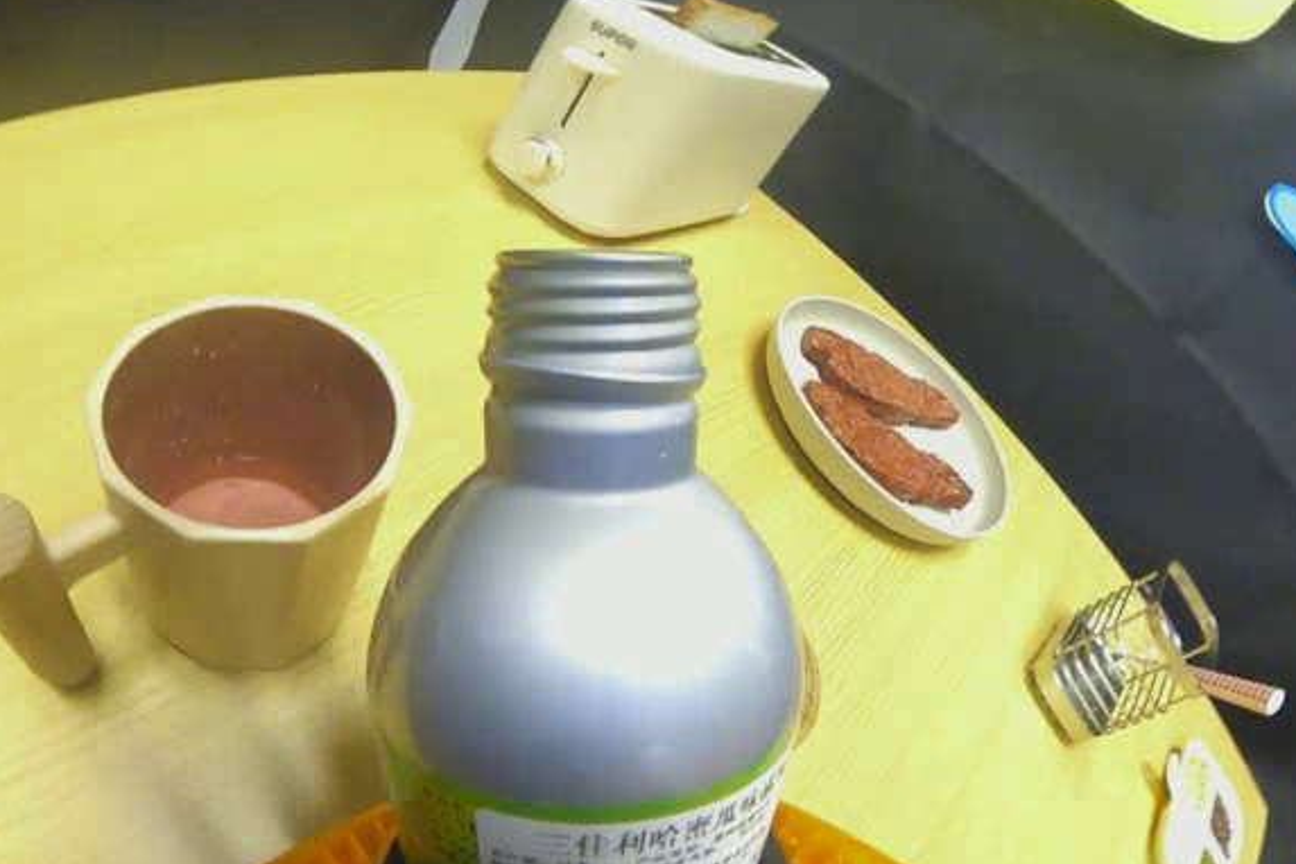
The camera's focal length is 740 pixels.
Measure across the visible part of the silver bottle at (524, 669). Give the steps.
Actual size: about 5.7 cm
Edge pixels: (373, 706), (791, 605)
Size in the image = sqrt((791 - 373)^2 + (706 - 605)^2) = 430 px
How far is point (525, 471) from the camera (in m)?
0.089
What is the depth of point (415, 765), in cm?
9.0
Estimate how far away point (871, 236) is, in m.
0.651
